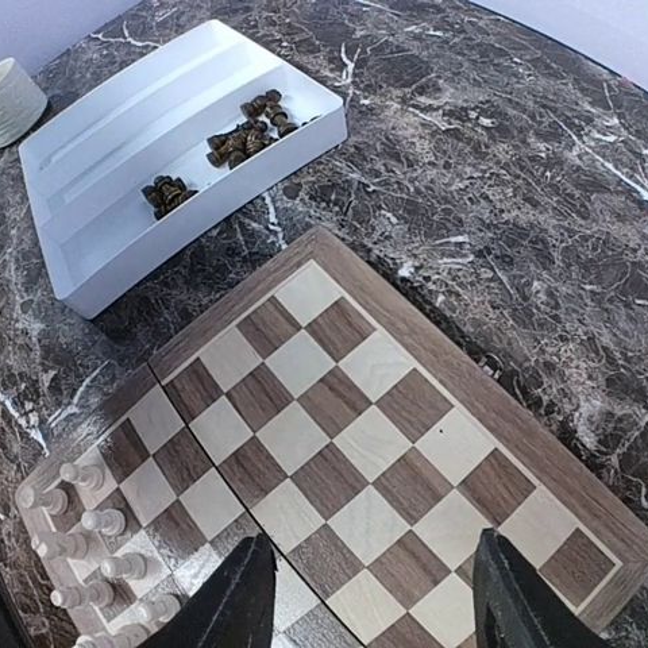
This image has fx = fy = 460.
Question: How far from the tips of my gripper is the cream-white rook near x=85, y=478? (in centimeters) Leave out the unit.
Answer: 21.4

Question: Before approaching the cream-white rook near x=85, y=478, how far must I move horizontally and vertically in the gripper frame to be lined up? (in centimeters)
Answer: left: 16.7; down: 8.9

